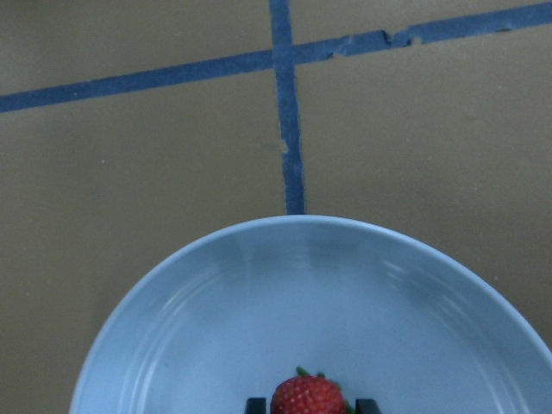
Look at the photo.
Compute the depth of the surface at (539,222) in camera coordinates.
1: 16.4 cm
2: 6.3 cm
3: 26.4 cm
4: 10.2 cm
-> 1
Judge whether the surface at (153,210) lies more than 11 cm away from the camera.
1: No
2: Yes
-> 2
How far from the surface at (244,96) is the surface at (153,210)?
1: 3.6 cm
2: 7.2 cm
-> 2
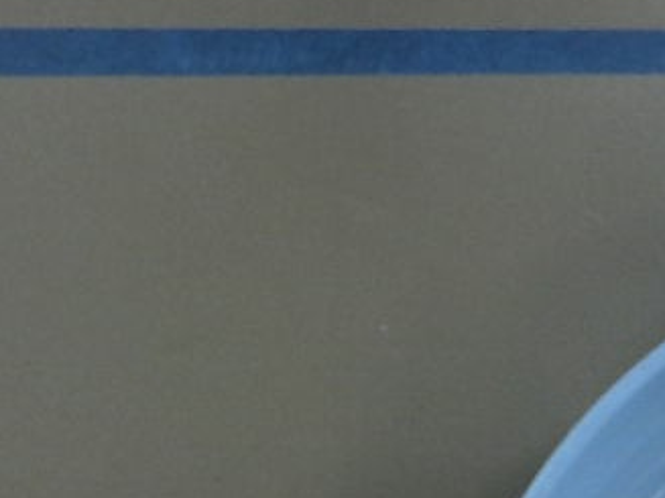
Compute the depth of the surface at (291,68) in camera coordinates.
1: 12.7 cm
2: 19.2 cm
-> 2
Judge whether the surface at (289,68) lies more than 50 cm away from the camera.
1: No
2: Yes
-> 1
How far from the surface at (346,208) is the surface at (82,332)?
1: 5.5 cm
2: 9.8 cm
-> 1
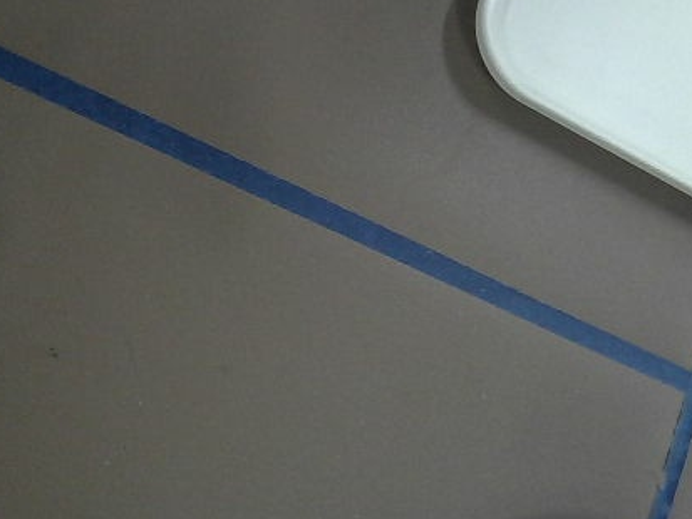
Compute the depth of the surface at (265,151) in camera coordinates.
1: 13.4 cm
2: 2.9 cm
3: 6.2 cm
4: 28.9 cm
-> 4
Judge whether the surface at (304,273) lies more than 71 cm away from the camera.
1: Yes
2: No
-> 2
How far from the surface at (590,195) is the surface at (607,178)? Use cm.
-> 1.1 cm
